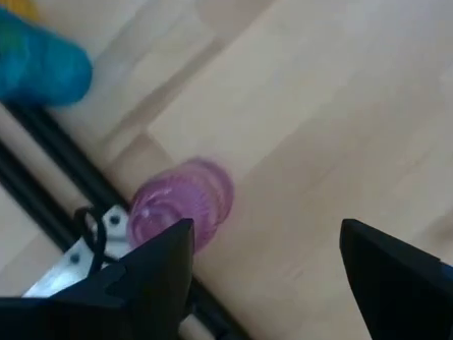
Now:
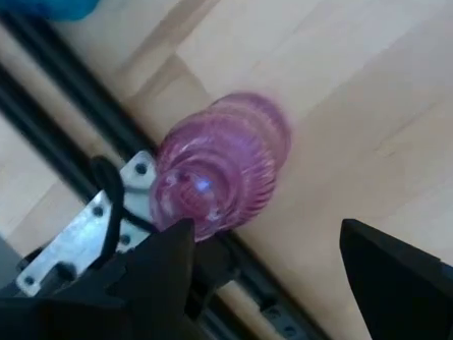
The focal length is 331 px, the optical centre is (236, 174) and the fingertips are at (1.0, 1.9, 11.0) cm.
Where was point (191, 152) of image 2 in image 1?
[157, 199]
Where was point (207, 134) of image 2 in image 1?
[169, 187]
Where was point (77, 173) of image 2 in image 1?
[58, 225]
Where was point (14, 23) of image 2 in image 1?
[19, 109]
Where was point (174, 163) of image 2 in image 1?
[145, 206]
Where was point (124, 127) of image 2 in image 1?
[101, 187]
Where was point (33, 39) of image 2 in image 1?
[32, 119]
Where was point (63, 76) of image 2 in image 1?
[54, 148]
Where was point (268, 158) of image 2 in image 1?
[215, 206]
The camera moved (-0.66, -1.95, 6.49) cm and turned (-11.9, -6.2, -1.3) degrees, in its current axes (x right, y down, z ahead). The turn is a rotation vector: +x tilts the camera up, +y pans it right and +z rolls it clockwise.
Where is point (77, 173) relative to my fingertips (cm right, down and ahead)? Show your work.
Match in image 1: (58, 225)
Lens distortion: small
Corrected for the turn = (58, 225) rotated by (11.9, 6.2, 1.3) degrees = (103, 152)
Shift in x = 103 − 77 = 26 px
Pixels from centre = 103 − 236 = -133 px
Depth = (focal length × move right − pixels from centre × move ahead) ÷ shift = (331 × (-0.66) − (-133) × 6.49) ÷ 26 = (-218.46 − (-863.17)) ÷ 26 = 644.71 ÷ 26 = 24.8 cm
Right of the camera = (x − centre x) × depth ÷ focal length = (77 − 236) × 24.8 ÷ 331 = -11.9 cm
Down from the camera = (y − centre y) × depth ÷ focal length = (173 − 174) × 24.8 ÷ 331 = -0.1 cm
From the fingertips = (right, down, depth) − fingertips = (-11.9, -0.1, 24.8) − (1.0, 1.9, 11.0) = (-12.9, -2.0, 13.8) cm
Between the fingers? no
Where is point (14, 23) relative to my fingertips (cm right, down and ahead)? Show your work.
Match in image 1: (19, 109)
Lens distortion: small
Corrected for the turn = (19, 109) rotated by (11.9, 6.2, 1.3) degrees = (57, 36)
Shift in x = 57 − 14 = 43 px
Pixels from centre = 57 − 236 = -179 px
Depth = (focal length × move right − pixels from centre × move ahead) ÷ shift = (331 × (-0.66) − (-179) × 6.49) ÷ 43 = (-218.46 − (-1161.71)) ÷ 43 = 943.25 ÷ 43 = 21.9 cm
Right of the camera ≈ -14.9 cm
Down from the camera ≈ -10.1 cm
From the fingertips = (right, down, depth) − fingertips = (-14.9, -10.1, 21.9) − (1.0, 1.9, 11.0) = (-15.9, -12.0, 10.9) cm
Between the fingers? no
